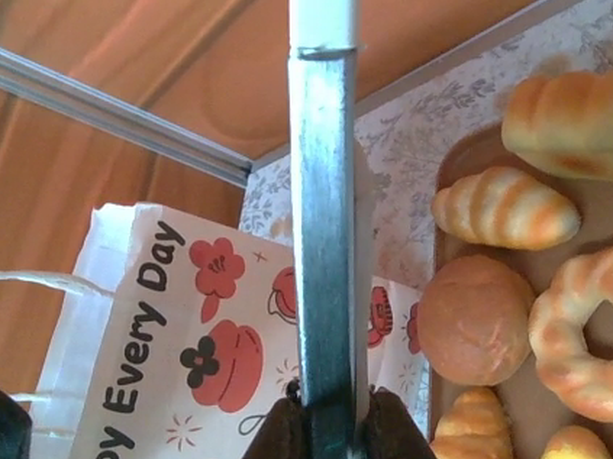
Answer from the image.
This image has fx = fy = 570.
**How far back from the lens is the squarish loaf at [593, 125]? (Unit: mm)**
324

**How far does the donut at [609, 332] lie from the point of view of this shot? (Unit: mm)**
344

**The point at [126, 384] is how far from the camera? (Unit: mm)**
321

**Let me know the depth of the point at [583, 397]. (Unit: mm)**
323

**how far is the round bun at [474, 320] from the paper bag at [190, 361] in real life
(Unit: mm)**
188

